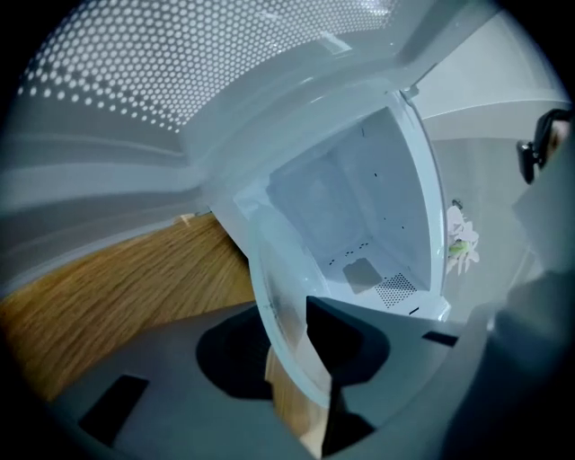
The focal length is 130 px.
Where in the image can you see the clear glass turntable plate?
[286, 296]

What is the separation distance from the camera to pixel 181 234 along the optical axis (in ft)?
0.329

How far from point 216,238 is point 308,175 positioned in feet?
0.900

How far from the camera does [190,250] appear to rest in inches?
3.99

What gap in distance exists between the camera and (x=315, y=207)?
14.16 inches

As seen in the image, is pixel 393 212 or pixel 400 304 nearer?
pixel 400 304

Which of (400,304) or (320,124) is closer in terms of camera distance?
(320,124)

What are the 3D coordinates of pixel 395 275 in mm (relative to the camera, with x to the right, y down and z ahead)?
(216, 90, 223)

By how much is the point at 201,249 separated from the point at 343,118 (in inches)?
6.65

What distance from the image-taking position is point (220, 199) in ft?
0.387

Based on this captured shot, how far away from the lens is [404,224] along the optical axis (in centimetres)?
19.4

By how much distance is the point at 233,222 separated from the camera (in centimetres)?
12.6

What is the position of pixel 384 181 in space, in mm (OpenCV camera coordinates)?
(159, -81, 191)

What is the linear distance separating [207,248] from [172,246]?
0.036 m

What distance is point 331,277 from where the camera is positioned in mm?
336

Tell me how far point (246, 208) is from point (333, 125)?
0.110 meters

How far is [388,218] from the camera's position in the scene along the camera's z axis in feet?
0.802

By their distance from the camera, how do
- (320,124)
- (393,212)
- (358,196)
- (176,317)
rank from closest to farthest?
1. (176,317)
2. (320,124)
3. (393,212)
4. (358,196)
